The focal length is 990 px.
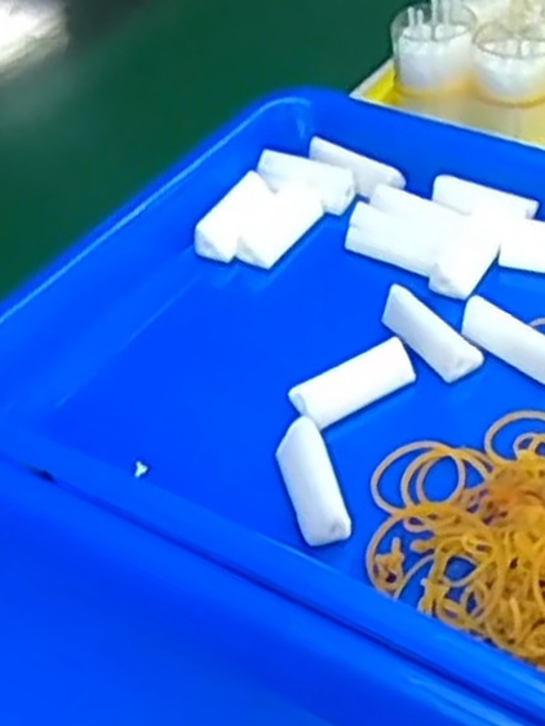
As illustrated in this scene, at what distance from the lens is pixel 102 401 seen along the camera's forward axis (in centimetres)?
40.0

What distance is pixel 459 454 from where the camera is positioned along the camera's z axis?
1.145 feet

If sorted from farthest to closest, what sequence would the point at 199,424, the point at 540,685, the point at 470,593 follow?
the point at 199,424 > the point at 470,593 > the point at 540,685

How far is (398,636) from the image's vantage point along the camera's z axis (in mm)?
275

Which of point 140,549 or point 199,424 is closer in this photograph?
point 140,549

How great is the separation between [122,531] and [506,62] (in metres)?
0.271

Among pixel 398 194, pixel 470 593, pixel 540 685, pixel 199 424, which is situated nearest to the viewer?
pixel 540 685

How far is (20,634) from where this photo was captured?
323 mm

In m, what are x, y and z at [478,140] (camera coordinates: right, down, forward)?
(0.092, -0.098, 0.450)

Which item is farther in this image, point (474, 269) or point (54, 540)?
point (474, 269)

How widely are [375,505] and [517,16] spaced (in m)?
0.255

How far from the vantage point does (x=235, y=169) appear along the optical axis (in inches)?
18.86

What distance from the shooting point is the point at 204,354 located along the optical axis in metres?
0.420

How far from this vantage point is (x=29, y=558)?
33.3cm

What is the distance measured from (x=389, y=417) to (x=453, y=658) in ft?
0.399

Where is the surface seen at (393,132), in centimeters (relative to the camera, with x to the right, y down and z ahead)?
(5.7, -10.4, 47.2)

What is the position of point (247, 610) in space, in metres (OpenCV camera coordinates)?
(-0.008, 0.074, 0.295)

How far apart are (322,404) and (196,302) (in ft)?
0.324

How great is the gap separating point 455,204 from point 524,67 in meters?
0.068

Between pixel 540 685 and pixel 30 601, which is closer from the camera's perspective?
pixel 540 685

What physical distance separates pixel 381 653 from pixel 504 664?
0.035 m

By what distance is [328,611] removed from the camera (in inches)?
11.27

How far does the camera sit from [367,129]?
47.7 cm
